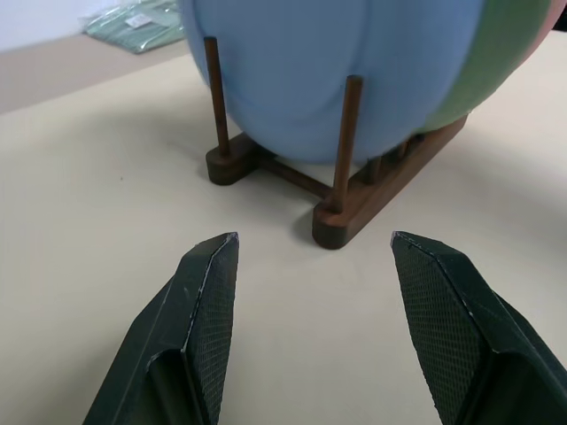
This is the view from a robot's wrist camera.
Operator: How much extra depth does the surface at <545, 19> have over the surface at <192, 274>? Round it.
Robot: 3 inches more distance.
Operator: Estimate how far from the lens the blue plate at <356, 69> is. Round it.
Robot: Depth: 6 inches.
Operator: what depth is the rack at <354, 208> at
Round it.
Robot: 8 inches, roughly.
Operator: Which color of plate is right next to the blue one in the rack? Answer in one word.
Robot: Green
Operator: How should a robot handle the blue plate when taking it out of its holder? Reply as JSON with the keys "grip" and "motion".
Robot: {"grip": "pinch the rim gently between the two fingers", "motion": "lift straight up until it clears the wooden pegs"}
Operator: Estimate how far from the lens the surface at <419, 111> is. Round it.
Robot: Estimated at 6 inches.
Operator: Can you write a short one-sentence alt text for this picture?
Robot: A two-fingered gripper faces colorful pastel plates standing in a dark wooden rack on a pale tabletop.
